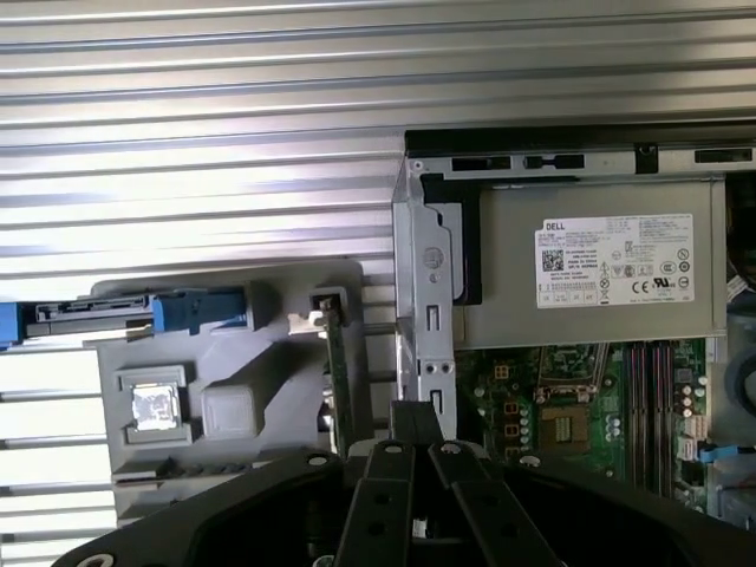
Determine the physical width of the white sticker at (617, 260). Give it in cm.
Approx. 4.3cm.

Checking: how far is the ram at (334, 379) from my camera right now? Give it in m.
Approx. 0.302m.

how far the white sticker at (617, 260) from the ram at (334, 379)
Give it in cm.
Approx. 17.9cm.

